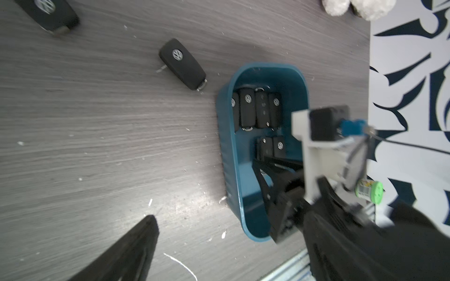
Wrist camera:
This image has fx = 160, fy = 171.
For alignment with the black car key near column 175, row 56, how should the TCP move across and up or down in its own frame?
6.9cm left, 8.2cm up.
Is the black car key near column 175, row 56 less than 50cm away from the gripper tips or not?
Yep.
